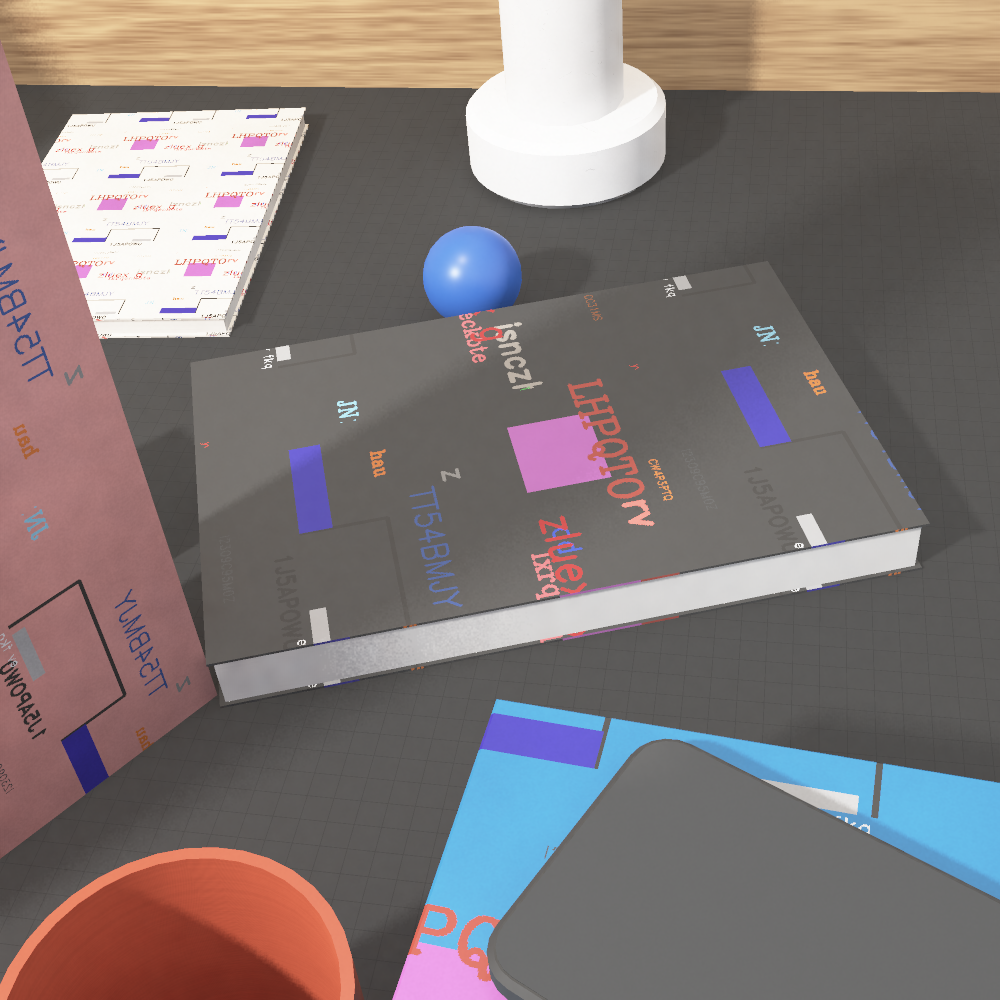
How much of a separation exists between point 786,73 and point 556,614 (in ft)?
1.329

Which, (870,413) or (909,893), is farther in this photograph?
(870,413)

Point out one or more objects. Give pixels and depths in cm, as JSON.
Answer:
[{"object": "ball", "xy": [471, 272], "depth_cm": 59.1}]

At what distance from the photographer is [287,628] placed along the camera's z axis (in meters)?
0.466

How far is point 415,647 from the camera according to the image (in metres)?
0.473

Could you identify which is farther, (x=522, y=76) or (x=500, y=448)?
(x=522, y=76)

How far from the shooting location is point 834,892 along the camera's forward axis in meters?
0.298

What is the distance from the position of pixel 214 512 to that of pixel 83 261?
0.215 meters

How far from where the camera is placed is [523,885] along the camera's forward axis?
314 mm

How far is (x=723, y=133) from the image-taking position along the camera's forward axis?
72.9 cm

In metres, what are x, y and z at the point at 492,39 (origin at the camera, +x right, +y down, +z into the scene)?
(-0.004, -0.250, 0.766)

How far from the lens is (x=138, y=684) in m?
0.445

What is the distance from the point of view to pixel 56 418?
14.83 inches

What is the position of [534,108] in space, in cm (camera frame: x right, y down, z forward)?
(1.6, -18.7, 67.4)

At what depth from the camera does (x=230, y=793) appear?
447 mm

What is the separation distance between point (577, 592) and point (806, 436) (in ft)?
0.370

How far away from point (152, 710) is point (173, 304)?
9.39 inches

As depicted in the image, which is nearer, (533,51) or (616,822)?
(616,822)
